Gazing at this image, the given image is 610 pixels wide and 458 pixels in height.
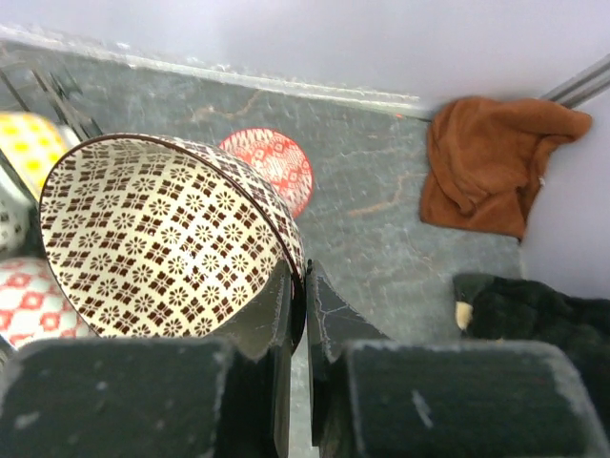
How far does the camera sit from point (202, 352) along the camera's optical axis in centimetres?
3.4

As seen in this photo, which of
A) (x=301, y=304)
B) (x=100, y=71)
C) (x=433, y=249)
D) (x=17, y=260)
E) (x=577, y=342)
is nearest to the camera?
(x=301, y=304)

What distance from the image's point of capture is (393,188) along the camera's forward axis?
0.539 m

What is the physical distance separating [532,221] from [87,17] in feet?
2.253

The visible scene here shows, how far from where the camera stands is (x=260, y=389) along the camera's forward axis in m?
0.046

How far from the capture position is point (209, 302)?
177mm

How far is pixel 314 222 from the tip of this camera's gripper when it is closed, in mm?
342

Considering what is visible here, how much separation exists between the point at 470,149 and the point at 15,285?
573 mm

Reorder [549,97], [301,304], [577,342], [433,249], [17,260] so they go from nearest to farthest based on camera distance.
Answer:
[301,304]
[17,260]
[577,342]
[433,249]
[549,97]

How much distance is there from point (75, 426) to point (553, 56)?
63.2 cm

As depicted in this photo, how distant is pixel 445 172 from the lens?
0.552 meters

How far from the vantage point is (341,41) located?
1.475 feet

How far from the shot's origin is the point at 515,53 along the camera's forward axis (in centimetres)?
48.6

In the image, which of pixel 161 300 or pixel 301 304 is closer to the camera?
pixel 301 304

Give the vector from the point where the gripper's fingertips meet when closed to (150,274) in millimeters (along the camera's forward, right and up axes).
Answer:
(29, -72, -4)

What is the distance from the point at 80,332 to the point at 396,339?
1.181 ft

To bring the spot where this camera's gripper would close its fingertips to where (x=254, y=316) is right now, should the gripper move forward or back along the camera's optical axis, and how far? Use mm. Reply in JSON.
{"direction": "back", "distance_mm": 60}

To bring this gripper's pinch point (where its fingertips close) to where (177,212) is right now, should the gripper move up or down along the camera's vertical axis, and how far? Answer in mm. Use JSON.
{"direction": "up", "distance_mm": 25}

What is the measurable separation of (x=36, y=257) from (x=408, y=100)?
1.700 ft

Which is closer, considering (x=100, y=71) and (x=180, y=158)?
(x=180, y=158)

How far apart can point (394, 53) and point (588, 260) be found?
15.57 inches

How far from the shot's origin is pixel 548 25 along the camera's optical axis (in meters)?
0.439

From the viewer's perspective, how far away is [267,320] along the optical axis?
0.286ft

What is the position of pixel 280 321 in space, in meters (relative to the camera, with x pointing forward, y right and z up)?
(0.087, -0.006, -0.021)

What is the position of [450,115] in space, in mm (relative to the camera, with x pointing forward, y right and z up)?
(565, 222, 174)

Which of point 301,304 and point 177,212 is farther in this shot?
point 177,212

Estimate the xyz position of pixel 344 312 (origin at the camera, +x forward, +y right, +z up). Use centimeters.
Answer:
(9.3, 1.0, -2.0)
